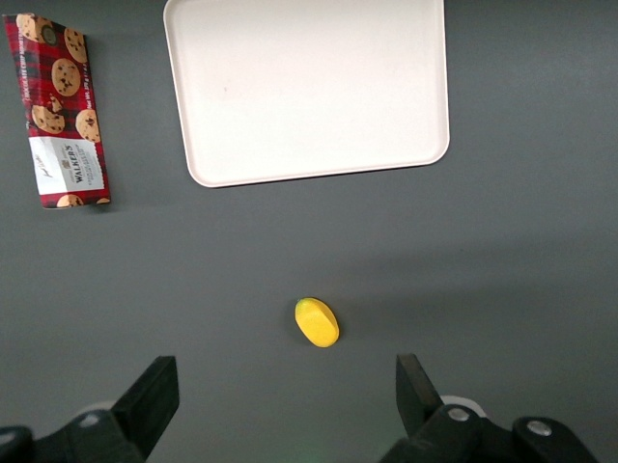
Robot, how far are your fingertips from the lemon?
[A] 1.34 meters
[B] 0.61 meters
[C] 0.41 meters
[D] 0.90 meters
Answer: [C] 0.41 meters
